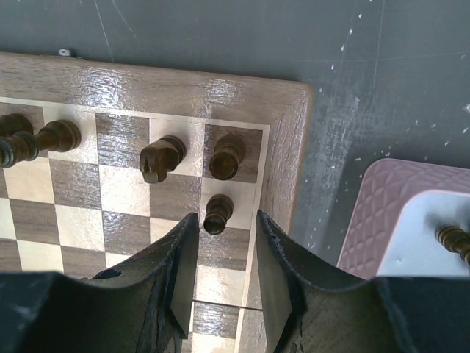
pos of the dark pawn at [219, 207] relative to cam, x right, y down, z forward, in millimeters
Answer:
(-8, 15, 153)
